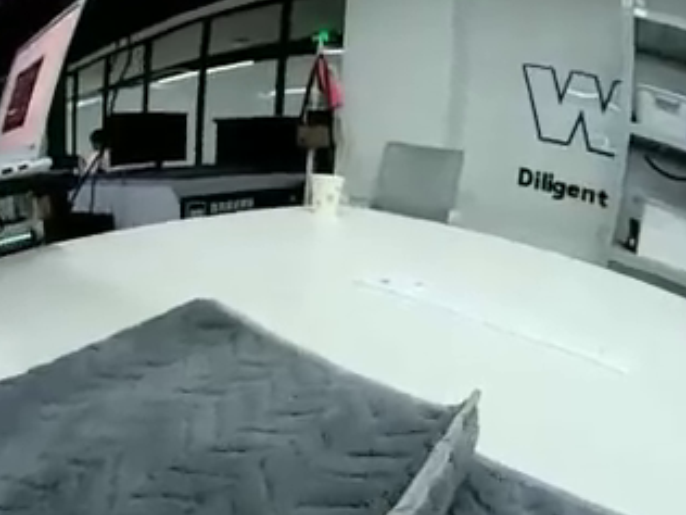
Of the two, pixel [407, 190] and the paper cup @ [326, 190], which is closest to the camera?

paper cup @ [326, 190]

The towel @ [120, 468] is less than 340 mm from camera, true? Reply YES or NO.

YES.

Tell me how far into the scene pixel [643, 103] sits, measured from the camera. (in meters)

1.671

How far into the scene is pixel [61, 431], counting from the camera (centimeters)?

17.0

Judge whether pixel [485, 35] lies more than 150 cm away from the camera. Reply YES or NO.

YES.

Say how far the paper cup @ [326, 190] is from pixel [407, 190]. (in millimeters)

1532

